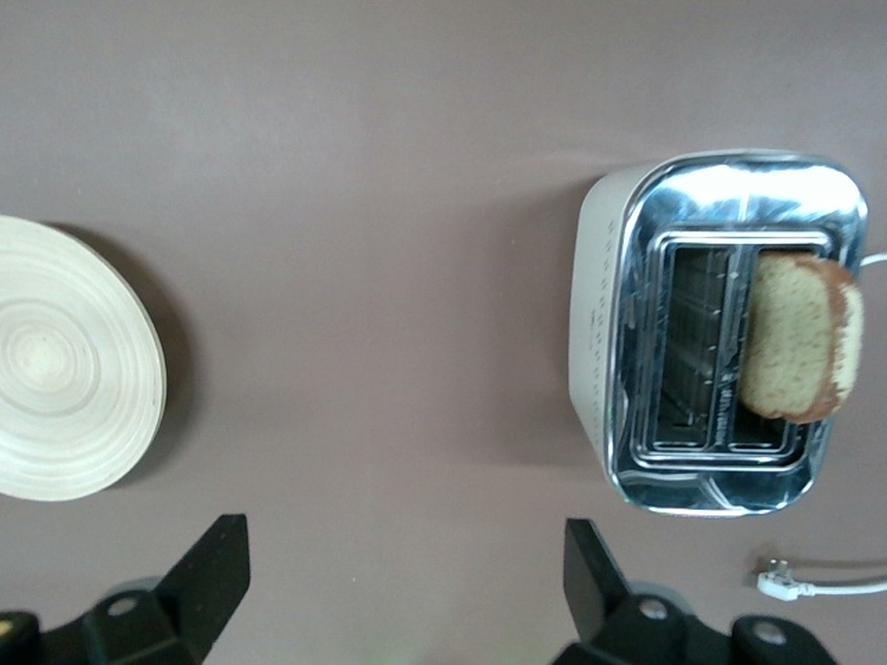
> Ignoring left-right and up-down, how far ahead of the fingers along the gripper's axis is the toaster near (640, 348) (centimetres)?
19.5 centimetres
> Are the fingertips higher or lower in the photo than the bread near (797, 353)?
Lower
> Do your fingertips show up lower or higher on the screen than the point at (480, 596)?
Higher
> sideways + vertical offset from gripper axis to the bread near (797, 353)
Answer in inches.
8.9 inches to the right / 1.1 inches up
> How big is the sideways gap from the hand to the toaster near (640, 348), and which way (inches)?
5.6 inches to the right
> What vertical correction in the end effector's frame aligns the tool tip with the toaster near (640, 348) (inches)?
1.1 inches up
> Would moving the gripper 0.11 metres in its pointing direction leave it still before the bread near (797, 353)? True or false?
True
